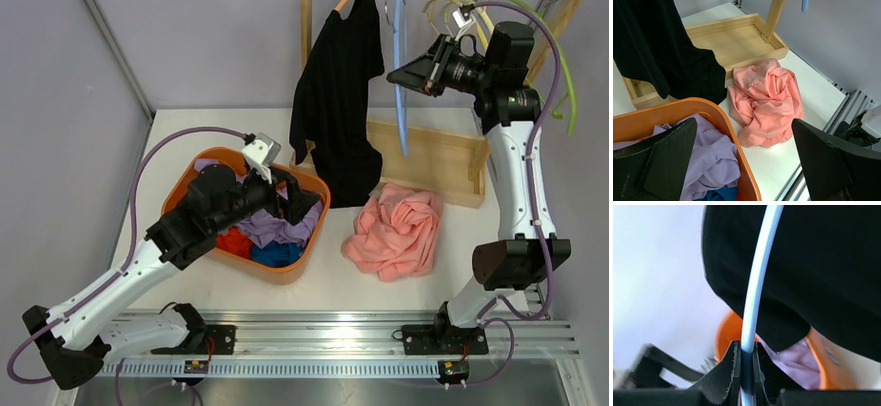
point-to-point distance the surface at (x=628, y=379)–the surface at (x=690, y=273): 558 millimetres
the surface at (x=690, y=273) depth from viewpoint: 880 millimetres
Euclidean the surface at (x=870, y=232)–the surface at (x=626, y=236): 710 millimetres
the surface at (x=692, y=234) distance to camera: 833 millimetres
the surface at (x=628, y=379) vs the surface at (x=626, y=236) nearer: the surface at (x=628, y=379)
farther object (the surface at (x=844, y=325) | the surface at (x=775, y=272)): the surface at (x=844, y=325)
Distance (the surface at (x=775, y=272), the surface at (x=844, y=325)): 147 millimetres
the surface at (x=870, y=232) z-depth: 266 millimetres
